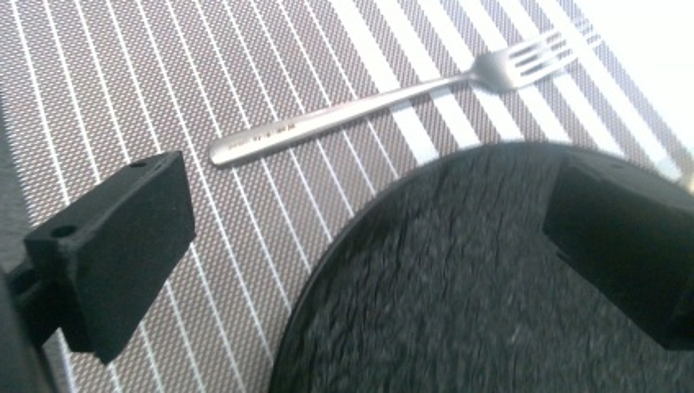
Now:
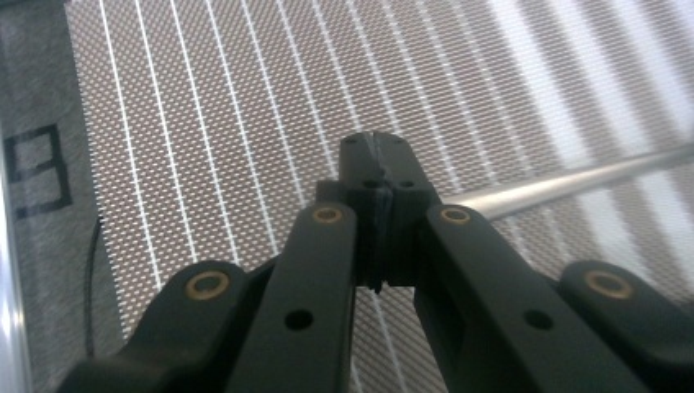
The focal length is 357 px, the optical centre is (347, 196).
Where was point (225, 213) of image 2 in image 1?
[122, 143]
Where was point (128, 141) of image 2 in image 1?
[37, 96]
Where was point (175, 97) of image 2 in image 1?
[78, 62]
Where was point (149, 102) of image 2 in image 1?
[55, 67]
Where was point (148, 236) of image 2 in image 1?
[56, 164]
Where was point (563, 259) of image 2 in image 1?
[385, 158]
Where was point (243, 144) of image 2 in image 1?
[136, 94]
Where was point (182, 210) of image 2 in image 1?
[86, 143]
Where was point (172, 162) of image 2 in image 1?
[77, 110]
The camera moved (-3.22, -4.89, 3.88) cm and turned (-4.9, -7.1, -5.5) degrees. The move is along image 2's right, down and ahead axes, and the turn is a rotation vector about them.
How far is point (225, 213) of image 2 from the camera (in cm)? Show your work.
In image 1: (122, 143)
Lens distortion: small
Without the rotation = (122, 143) rotated by (4.9, 7.1, 5.5) degrees = (183, 97)
Disparity in y = 97 − 213 = -116 px
Pixels from centre = 97 − 196 = -99 px
Depth = (focal length × move down − pixels from centre × move ahead) / disparity = (357 × (-4.89) − (-99) × 3.88) / (-116) = (-1745.73 − (-384.12)) / (-116) = -1361.61 / (-116) = 11.7 cm
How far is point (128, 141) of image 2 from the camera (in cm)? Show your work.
In image 1: (37, 96)
Lens distortion: small
Without the rotation = (37, 96) rotated by (4.9, 7.1, 5.5) degrees = (111, 47)
Disparity in y = 47 − 141 = -94 px
Pixels from centre = 47 − 196 = -149 px
Depth = (focal length × move down − pixels from centre × move ahead) / disparity = (357 × (-4.89) − (-149) × 3.88) / (-94) = (-1745.73 − (-578.12)) / (-94) = -1167.61 / (-94) = 12.4 cm
